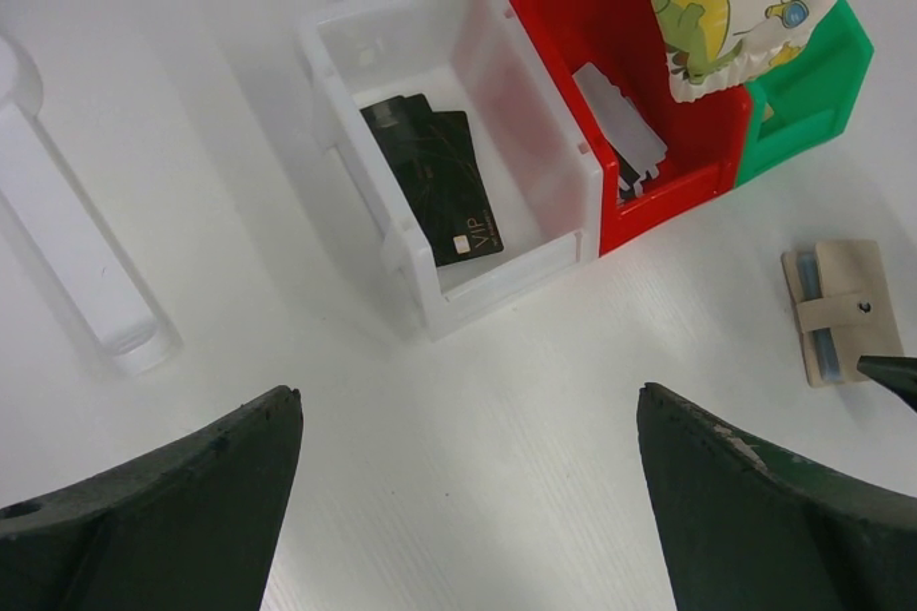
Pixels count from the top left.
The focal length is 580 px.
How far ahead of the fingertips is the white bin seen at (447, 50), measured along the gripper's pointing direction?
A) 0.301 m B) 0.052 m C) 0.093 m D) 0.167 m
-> A) 0.301 m
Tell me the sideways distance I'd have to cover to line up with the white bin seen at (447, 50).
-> 0.014 m to the left
